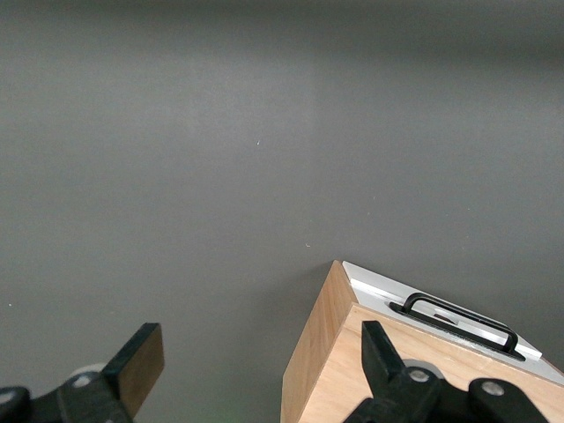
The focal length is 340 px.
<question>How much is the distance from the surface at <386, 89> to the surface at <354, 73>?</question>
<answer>6.1 cm.</answer>
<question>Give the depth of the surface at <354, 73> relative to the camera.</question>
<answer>58.2 cm.</answer>
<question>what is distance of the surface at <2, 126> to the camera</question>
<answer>61.2 cm.</answer>
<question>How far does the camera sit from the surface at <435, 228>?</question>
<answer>61.8 cm.</answer>
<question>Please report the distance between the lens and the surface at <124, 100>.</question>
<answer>59.9 cm.</answer>
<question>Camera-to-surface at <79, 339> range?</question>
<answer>67.0 cm.</answer>
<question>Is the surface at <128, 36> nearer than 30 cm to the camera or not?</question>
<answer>No.</answer>
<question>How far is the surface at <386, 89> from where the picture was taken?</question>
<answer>58.5 cm.</answer>
